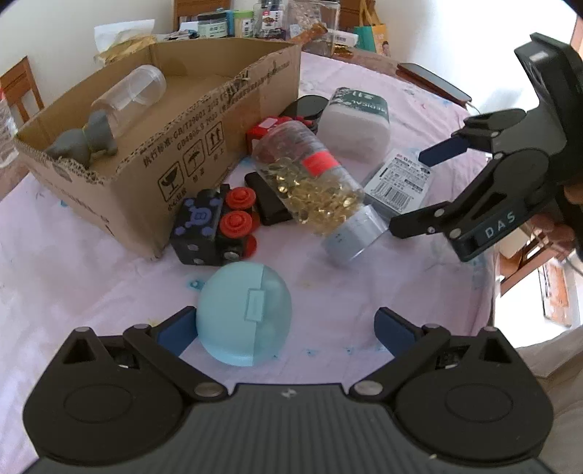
Measured from the camera, what are the coordinates of the phone along x right, y up, z backward? Please use centimeters.
=> (27.6, 30.9, -39.4)
Measured from the camera, what are the coordinates of the capsule bottle along x right, y up, z backward? Please use centimeters.
=> (1.6, 3.3, -15.1)
